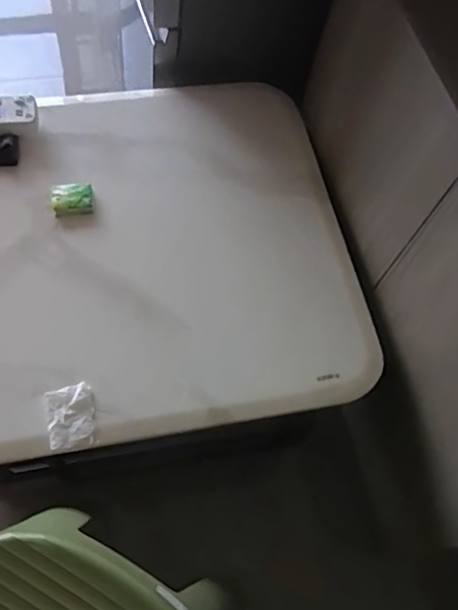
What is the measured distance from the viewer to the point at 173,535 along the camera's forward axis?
155.8 cm

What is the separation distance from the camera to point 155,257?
3.307 ft

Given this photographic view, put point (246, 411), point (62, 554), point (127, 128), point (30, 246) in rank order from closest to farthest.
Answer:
point (62, 554), point (246, 411), point (30, 246), point (127, 128)

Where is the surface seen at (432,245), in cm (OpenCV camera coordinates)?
(29.4, -8.4, 83.5)

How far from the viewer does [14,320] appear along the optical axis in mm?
881

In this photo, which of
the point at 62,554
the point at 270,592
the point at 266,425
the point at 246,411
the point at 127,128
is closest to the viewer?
the point at 62,554

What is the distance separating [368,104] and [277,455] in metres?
0.774

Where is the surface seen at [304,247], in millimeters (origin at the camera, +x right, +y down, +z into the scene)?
(133, -101, 1007)

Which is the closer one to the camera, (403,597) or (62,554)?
(62,554)

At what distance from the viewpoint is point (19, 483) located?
1.181 meters

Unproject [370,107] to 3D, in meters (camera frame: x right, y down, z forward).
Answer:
(0.224, -0.313, 0.925)

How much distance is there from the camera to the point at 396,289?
3.024 ft

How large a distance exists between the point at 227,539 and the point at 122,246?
96.7cm

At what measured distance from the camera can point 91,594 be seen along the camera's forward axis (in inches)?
20.84

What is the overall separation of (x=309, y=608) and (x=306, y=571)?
0.091 metres

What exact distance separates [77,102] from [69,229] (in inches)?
10.96

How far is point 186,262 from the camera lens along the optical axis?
1012mm

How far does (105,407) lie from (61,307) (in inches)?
7.43

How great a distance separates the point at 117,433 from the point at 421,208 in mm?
627

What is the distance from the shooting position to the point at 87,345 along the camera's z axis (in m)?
0.874

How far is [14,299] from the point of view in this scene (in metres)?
0.894

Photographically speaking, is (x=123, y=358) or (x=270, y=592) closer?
(x=123, y=358)
